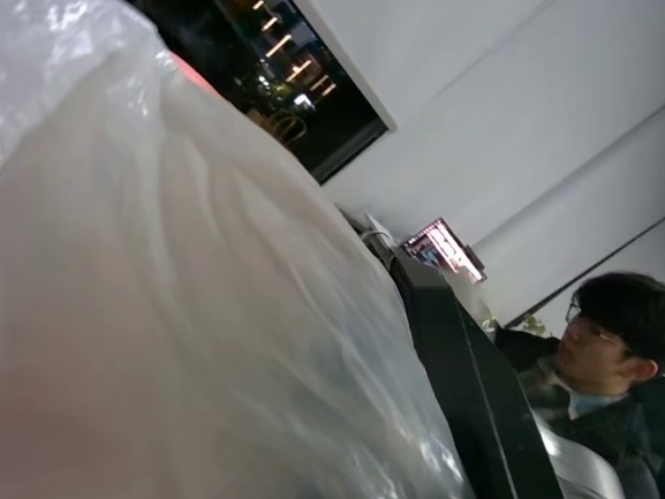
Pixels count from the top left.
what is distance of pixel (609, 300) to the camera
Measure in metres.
0.904
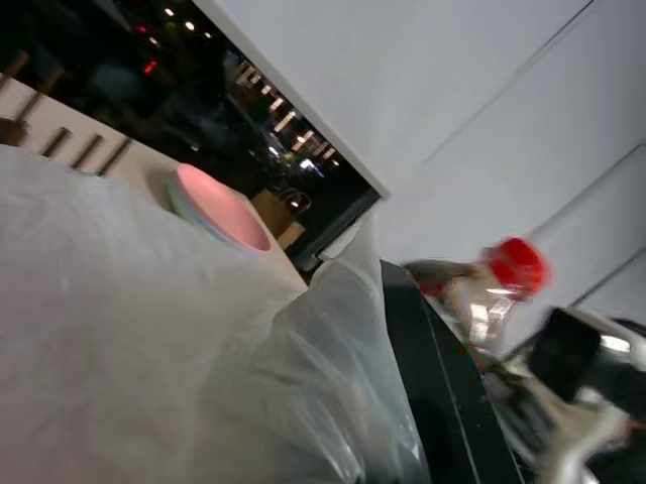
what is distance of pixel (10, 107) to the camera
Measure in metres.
0.378
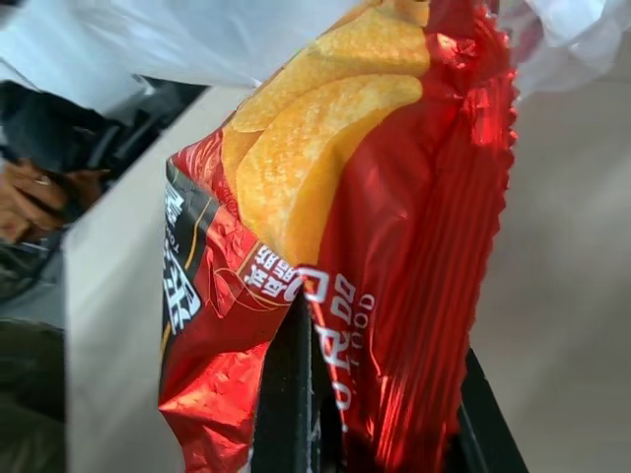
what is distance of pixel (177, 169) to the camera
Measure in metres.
0.119
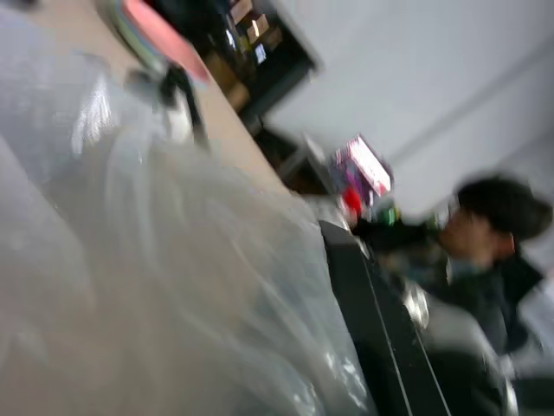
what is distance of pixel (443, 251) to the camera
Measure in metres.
1.002
